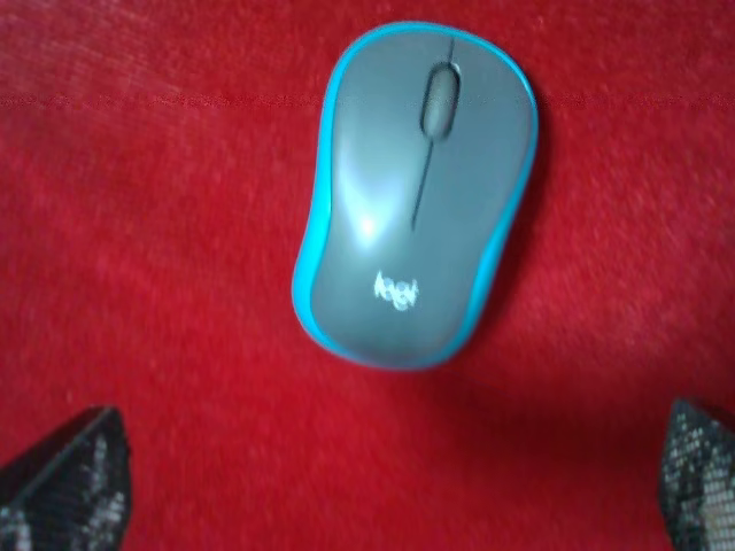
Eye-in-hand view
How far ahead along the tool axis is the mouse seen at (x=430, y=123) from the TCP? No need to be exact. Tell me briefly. About 8 cm, forward only.
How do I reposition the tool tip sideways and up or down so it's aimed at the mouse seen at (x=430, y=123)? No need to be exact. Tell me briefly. About 1 cm to the right and 4 cm up.
